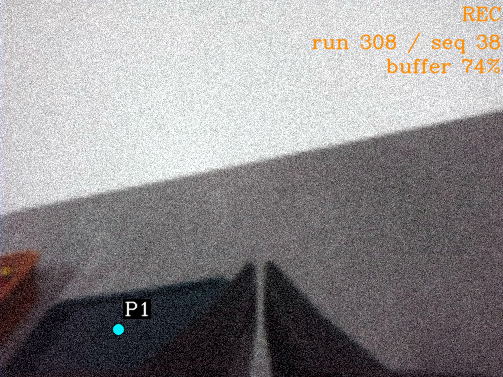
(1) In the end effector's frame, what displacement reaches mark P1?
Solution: 6.5 inches to the left, then 9.4 inches down, then 9.0 inches forward
